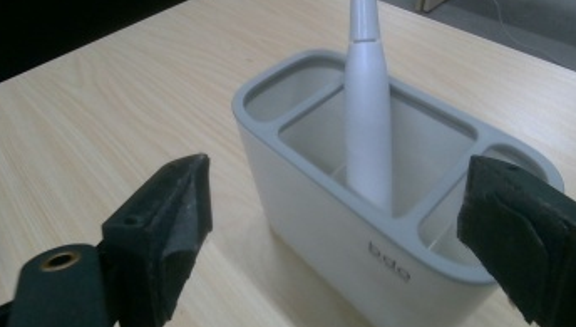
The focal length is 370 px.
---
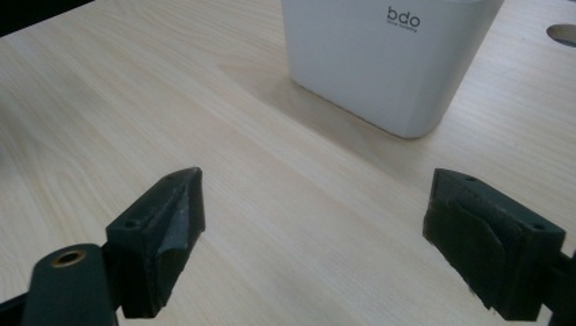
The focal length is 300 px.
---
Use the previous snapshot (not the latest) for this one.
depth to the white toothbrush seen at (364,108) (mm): 177
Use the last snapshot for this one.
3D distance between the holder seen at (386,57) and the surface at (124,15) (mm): 369
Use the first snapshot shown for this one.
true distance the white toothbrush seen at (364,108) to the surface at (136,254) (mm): 135
